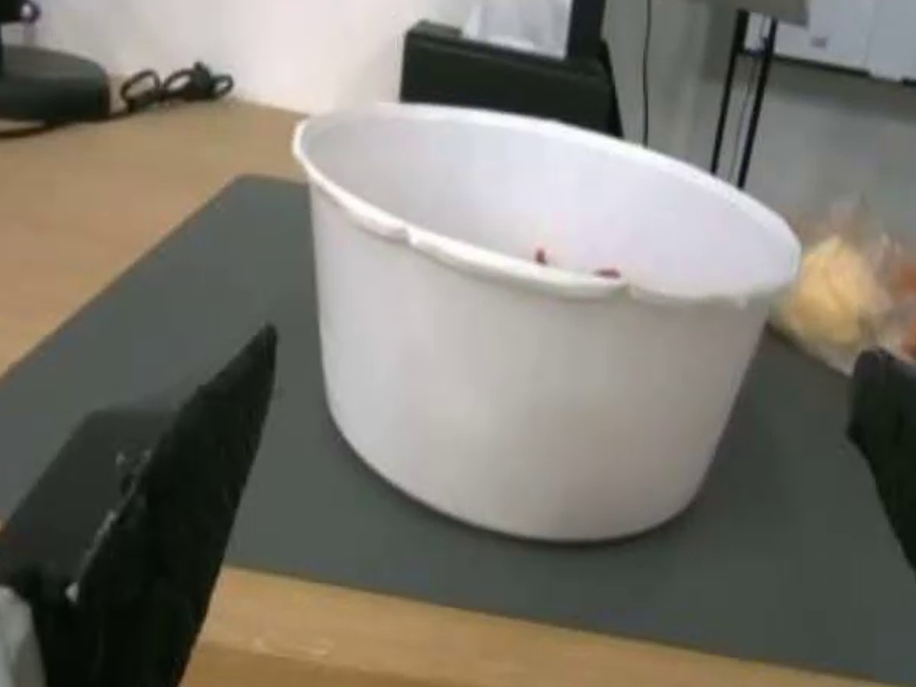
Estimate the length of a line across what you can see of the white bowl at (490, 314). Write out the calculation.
Physical size ≈ 17.1 cm
Edge pixels: (316, 261), (737, 391)
Apparent size = √((737 − 316)² + (391 − 261)²) = 441 px
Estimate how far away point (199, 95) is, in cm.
78.6
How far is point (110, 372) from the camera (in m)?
0.341
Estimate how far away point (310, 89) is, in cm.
83.2
